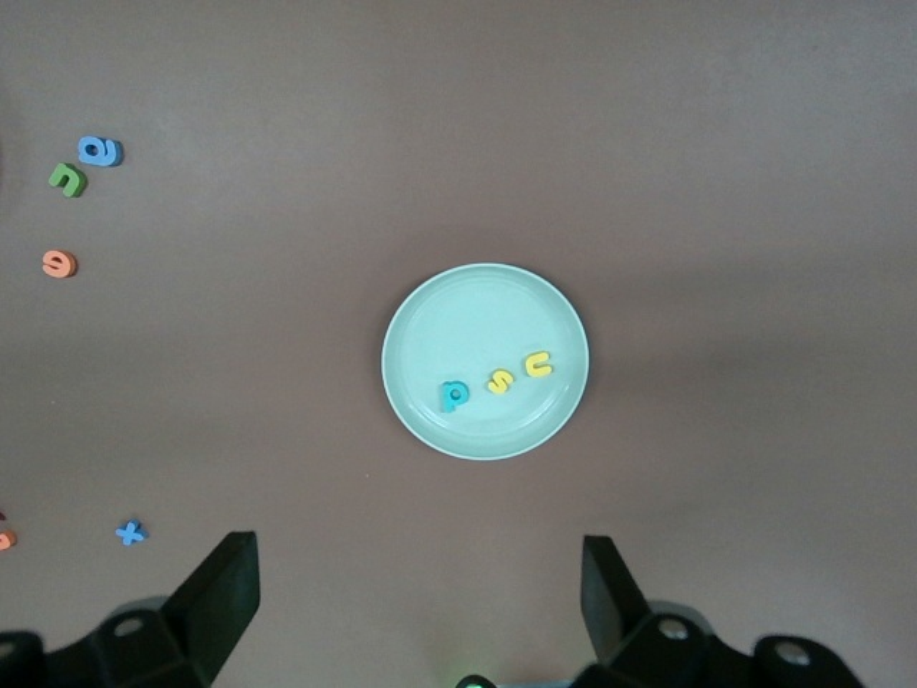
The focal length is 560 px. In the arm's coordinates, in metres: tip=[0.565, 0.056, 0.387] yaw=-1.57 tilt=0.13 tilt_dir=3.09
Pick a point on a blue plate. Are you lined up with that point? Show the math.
Blue plate: at (476, 321)
Where the gripper would land: (449, 309)
Error right in the image ≈ 0.026 m
Error up in the image ≈ -0.013 m
Image right, in the arm's axes = (cos(yaw), sin(yaw)) = (cos(-1.57), sin(-1.57)) = (0.001, -1.000)
Image up, in the arm's axes = (-sin(yaw), cos(yaw)) = (1.000, 0.001)
Move = error right × image right + error up × image up = 0.026 × (0.001, -1.000) + (-0.013) × (1.000, 0.001) = (-0.013, -0.026) m
Target = tip + move = (0.565, 0.056) + (-0.013, -0.026) = (0.552, 0.030) m
Distance to move = √((-0.013)² + (-0.026)²) = 0.029 m
Lined up (within 0.02 m)? 0.029 ≥ 0.02, so no
